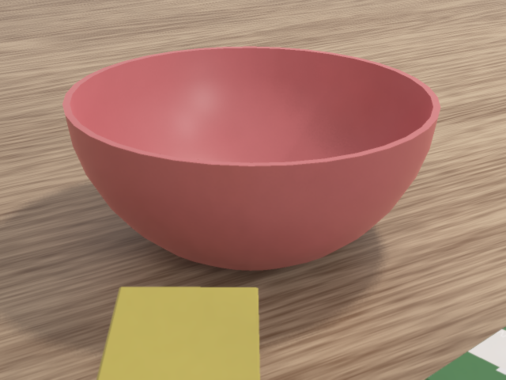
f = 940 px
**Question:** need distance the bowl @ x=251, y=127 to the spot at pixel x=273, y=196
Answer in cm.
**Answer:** 14.4

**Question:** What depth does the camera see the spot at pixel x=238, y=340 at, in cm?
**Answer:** 27.1

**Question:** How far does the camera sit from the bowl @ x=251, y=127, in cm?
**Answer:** 47.8

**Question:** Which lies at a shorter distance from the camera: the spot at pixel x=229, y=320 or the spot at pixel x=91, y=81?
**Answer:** spot at pixel x=229, y=320

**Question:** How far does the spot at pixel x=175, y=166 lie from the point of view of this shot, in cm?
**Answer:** 33.7

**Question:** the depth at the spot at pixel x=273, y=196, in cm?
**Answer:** 33.9

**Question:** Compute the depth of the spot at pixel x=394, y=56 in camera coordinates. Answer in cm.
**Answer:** 70.6

